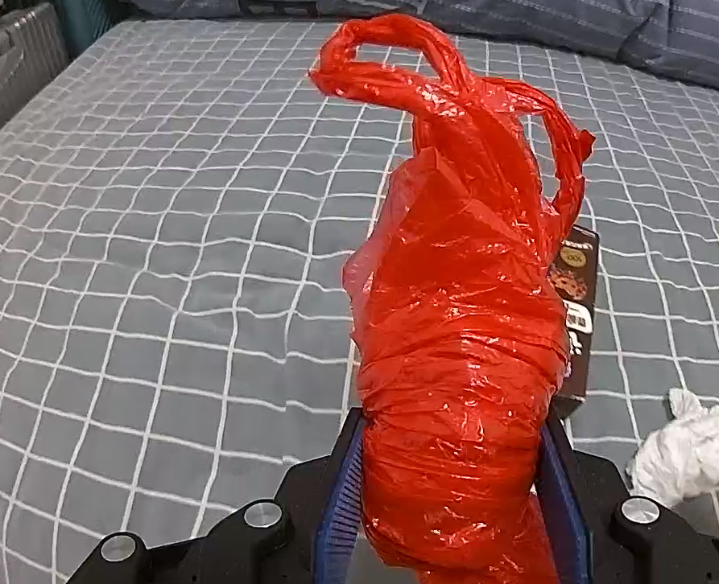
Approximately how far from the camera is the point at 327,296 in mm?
368

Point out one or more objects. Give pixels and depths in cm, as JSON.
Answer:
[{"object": "crumpled red plastic bag", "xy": [470, 292], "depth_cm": 10.3}, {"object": "crumpled white tissue", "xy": [696, 453], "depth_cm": 24.2}]

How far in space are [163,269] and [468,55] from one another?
55.1 centimetres

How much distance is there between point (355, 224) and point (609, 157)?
0.311m

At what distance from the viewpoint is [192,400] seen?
1.025ft

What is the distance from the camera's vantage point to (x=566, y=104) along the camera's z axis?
1.926ft

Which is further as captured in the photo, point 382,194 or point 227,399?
point 382,194

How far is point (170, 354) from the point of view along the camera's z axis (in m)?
0.333

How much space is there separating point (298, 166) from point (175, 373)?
0.248m

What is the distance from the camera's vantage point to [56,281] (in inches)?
15.22

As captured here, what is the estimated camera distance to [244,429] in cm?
30.0

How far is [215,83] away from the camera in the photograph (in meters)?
0.632

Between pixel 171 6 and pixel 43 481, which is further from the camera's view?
pixel 171 6

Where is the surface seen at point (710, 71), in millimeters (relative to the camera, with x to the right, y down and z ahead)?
(583, -393, 633)

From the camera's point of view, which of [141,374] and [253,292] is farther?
[253,292]

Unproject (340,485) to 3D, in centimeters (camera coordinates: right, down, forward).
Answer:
(-0.4, 3.5, 8.5)

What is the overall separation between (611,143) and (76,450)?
2.010 feet

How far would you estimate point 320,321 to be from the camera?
13.66 inches
